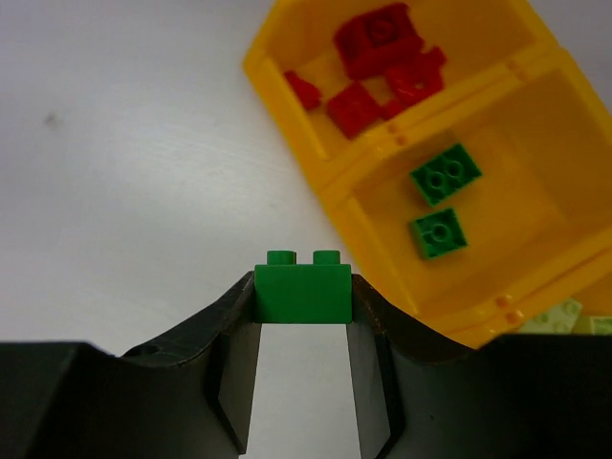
Next: overall length of the dark green lego seen at (296, 294). (in cm)

around 3 centimetres

How far does the green brick seen at (438, 236) lie from the point of view of this shot in cm?

around 27 centimetres

Compared to 2 centimetres, is the green brick seen at (438, 236) wider? Yes or no?

yes

Estimate the distance between the camera and the dark green lego seen at (296, 294). (in cm)

around 13 centimetres

